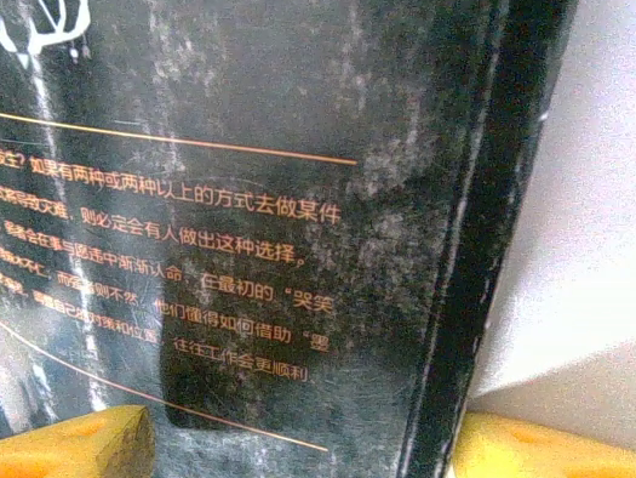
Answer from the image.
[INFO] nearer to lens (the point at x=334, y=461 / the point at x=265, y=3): The point at x=265, y=3.
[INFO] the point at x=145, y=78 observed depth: 71 mm.
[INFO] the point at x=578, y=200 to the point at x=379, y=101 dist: 30 mm.
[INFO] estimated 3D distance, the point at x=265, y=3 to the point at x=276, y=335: 50 mm.
